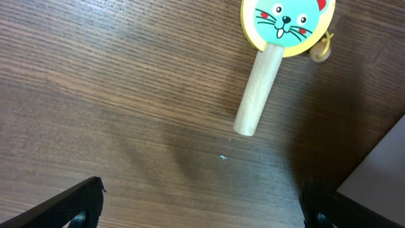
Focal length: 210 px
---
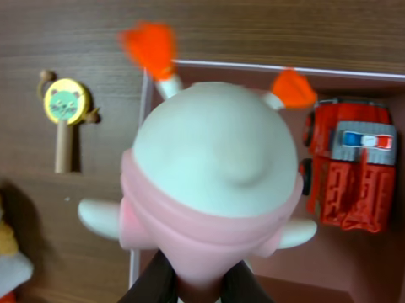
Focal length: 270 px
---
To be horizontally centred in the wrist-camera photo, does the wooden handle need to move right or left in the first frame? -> left
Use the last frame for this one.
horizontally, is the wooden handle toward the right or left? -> left
